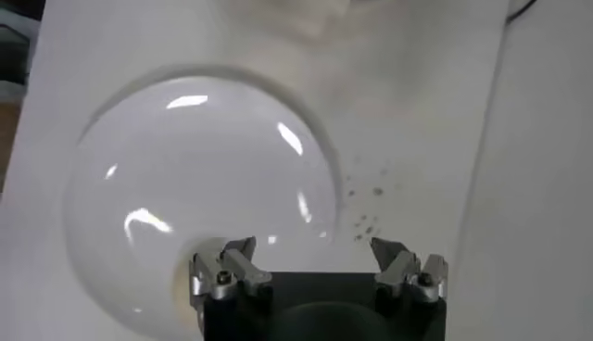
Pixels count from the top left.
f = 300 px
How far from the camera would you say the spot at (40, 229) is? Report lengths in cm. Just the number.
35
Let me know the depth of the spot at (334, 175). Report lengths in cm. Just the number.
41
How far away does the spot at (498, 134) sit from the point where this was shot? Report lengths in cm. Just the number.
46
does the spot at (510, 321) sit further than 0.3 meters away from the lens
Yes
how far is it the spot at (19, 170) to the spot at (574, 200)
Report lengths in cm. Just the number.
78
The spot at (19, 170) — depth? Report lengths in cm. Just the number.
34
